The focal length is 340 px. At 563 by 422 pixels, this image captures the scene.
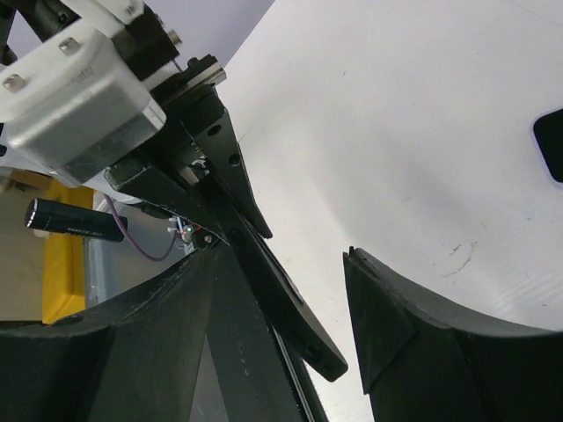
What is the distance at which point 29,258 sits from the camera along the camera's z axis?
238.0cm

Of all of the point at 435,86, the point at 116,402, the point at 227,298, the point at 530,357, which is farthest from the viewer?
the point at 227,298

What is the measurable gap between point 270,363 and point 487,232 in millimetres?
318

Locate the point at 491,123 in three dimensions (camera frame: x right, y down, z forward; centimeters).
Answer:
(21.7, -9.4, 35.4)

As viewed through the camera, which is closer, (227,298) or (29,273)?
(227,298)

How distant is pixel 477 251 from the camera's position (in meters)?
0.334

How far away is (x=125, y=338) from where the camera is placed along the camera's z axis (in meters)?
0.062

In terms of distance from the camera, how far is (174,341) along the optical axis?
89 mm

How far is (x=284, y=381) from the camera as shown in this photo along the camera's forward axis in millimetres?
447

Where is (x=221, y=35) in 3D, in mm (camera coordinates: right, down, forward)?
(-128, -369, 704)

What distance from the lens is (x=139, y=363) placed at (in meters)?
0.068

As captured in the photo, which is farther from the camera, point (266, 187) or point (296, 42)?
point (296, 42)

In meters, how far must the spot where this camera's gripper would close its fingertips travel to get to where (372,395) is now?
0.067

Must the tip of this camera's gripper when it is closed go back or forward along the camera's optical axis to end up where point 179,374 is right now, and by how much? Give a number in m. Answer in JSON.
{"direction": "back", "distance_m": 0.055}

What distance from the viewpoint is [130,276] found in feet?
2.598

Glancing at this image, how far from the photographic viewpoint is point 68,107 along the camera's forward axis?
0.098m

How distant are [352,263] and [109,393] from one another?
3.50 inches

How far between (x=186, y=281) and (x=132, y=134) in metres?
0.054

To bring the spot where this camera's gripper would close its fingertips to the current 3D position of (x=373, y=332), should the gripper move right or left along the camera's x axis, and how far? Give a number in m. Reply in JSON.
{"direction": "right", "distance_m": 0.028}

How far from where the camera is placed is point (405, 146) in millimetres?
412

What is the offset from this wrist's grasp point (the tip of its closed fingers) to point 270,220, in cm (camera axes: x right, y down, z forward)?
(-1.8, -0.7, 38.5)

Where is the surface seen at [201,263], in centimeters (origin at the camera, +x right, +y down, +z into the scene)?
(-2.8, 1.7, 11.9)

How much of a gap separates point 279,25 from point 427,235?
494mm

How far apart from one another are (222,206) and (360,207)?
0.883ft

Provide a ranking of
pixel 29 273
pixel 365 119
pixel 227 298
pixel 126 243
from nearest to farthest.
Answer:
pixel 365 119 < pixel 227 298 < pixel 126 243 < pixel 29 273

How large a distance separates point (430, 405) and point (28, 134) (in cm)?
12.4

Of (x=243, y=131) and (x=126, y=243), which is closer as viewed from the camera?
(x=243, y=131)
